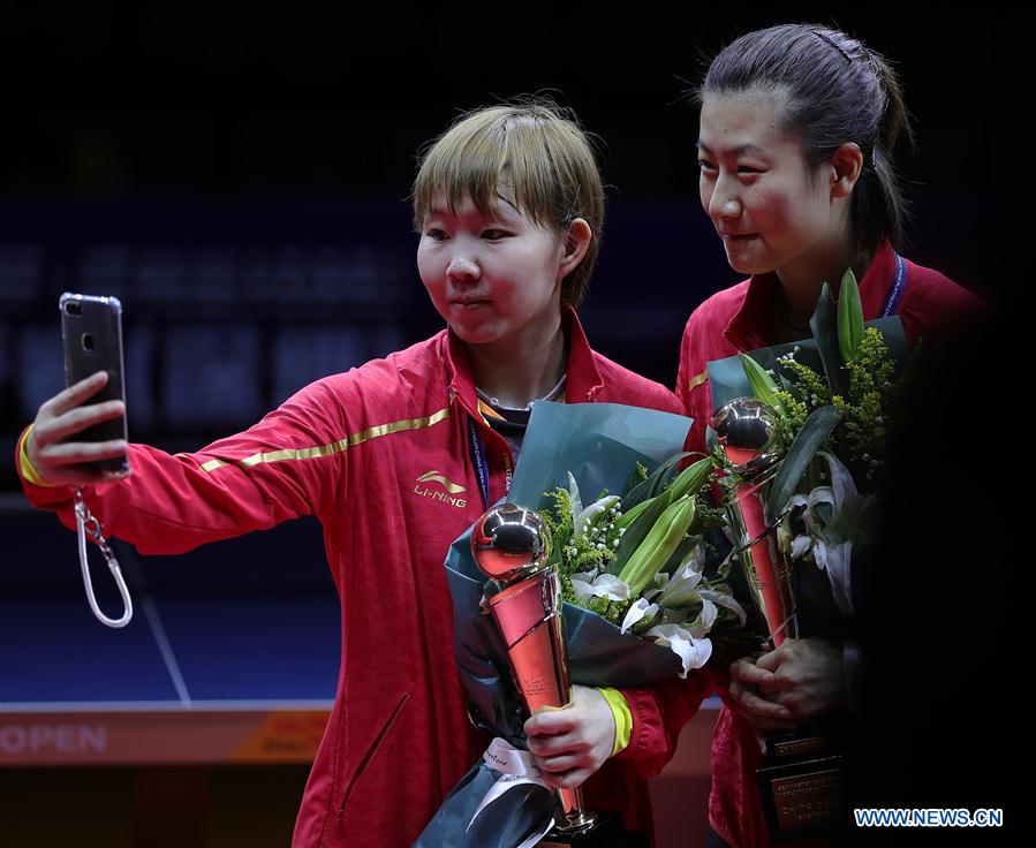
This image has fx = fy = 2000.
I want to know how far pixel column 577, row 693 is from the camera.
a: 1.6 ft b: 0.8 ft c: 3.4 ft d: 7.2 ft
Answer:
d: 7.2 ft
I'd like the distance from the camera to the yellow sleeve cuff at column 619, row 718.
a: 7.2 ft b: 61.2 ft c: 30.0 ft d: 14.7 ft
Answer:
a: 7.2 ft
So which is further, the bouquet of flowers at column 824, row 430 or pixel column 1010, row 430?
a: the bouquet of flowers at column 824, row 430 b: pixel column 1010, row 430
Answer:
a: the bouquet of flowers at column 824, row 430
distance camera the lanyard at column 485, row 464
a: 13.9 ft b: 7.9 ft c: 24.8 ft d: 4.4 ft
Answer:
b: 7.9 ft
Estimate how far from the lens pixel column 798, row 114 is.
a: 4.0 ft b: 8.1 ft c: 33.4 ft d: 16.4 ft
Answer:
b: 8.1 ft
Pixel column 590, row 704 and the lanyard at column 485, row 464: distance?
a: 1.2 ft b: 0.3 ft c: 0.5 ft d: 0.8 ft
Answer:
a: 1.2 ft
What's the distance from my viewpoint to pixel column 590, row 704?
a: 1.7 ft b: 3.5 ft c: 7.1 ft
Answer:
c: 7.1 ft
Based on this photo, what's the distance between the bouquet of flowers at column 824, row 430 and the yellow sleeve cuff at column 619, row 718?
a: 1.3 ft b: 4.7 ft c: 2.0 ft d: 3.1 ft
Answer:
a: 1.3 ft
